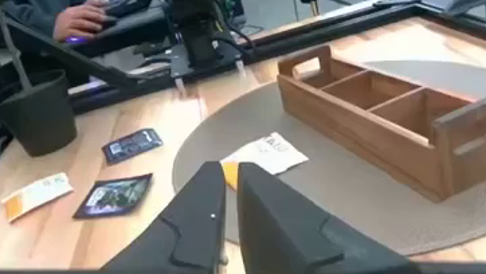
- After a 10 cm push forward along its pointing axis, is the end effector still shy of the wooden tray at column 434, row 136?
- yes
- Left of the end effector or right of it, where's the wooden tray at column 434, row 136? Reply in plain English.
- Aligning the TCP with the wooden tray at column 434, row 136 requires a shift to the right.
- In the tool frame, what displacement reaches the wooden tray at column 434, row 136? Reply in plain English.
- In the end effector's own frame, reaching the wooden tray at column 434, row 136 takes a move of 16.4 cm to the right, 7.4 cm down and 19.0 cm forward.
